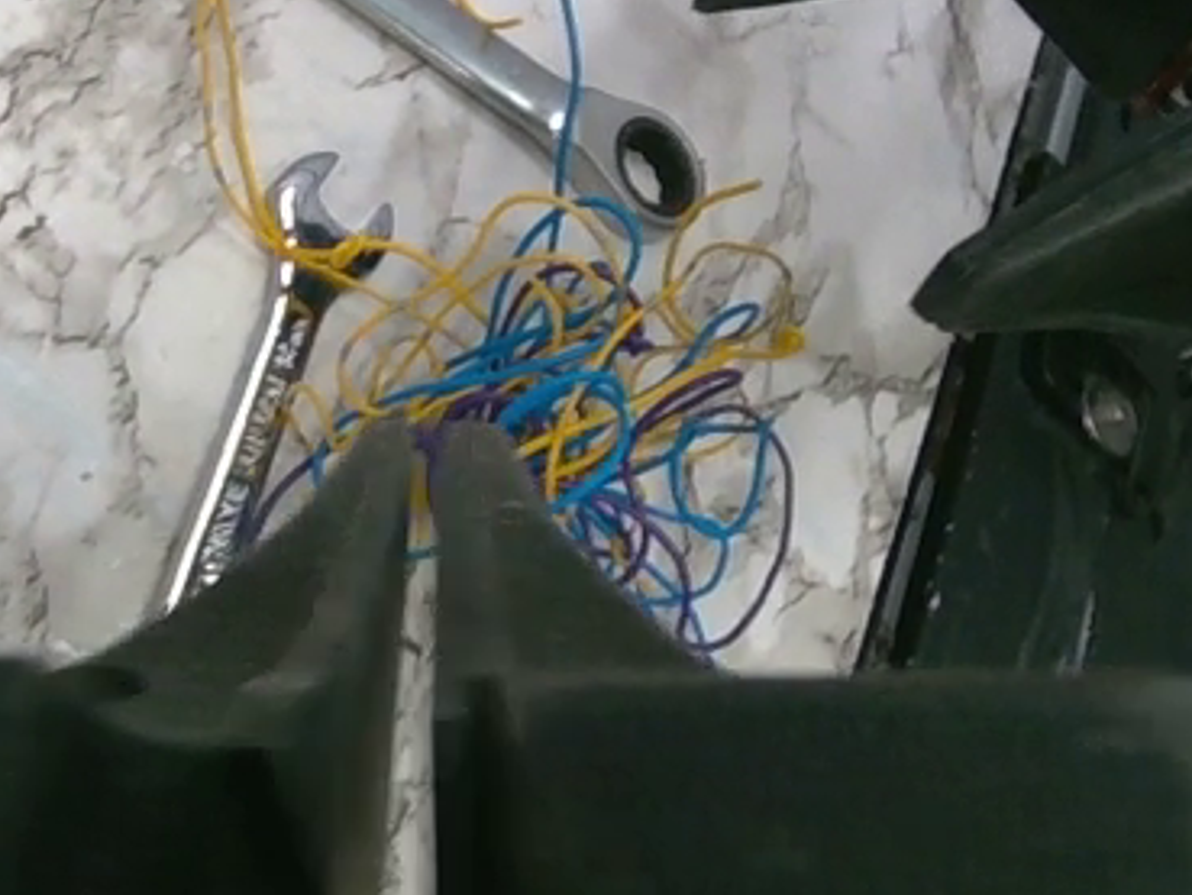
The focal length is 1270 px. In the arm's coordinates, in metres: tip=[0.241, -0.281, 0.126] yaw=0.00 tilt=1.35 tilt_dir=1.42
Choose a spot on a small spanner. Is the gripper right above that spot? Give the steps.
Small spanner: at (211, 537)
Where the gripper would land: (122, 608)
Gap right in the picture ≈ 0.015 m
Gap up in the picture ≈ 0.015 m
Picture right, in the arm's axes = (cos(yaw), sin(yaw)) = (cos(0.00), sin(0.00)) = (1.000, 0.000)
Picture up, in the arm's axes = (-sin(yaw), cos(yaw)) = (0.000, 1.000)
Move = gap right · picture right + gap up · picture up = 0.015 · (1.000, 0.000) + 0.015 · (0.000, 1.000) = (0.015, 0.015) m
Target = tip + move = (0.241, -0.281) + (0.015, 0.015) = (0.256, -0.266) m
Distance to move = √(0.015² + 0.015²) = 0.021 m
Lined up (within 0.02 m)? 0.021 ≥ 0.02, so no
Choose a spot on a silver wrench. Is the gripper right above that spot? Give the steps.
Silver wrench: at (628, 153)
Where the gripper would land: (122, 608)
Gap right in the picture ≈ 0.124 m
Gap up in the picture ≈ 0.135 m
Picture right, in the arm's axes = (cos(yaw), sin(yaw)) = (cos(0.00), sin(0.00)) = (1.000, 0.000)
Picture up, in the arm's axes = (-sin(yaw), cos(yaw)) = (0.000, 1.000)
Move = gap right · picture right + gap up · picture up = 0.124 · (1.000, 0.000) + 0.135 · (0.000, 1.000) = (0.124, 0.135) m
Target = tip + move = (0.241, -0.281) + (0.124, 0.135) = (0.365, -0.146) m
Distance to move = √(0.124² + 0.135²) = 0.183 m
Lined up (within 0.02 m)? 0.183 ≥ 0.02, so no
